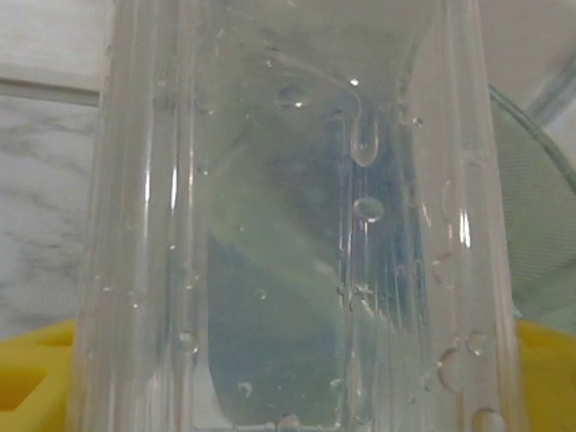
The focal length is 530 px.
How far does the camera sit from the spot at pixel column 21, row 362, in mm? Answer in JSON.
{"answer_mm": 75}
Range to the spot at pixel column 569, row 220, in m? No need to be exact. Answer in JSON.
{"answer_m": 0.37}
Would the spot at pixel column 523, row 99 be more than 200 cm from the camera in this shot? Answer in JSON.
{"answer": false}
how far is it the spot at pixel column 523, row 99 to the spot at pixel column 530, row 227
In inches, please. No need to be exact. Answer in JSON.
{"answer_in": 21}
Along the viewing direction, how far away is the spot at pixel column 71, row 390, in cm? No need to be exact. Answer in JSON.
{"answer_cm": 7}
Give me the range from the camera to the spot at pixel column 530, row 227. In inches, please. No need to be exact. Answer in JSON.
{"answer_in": 15}
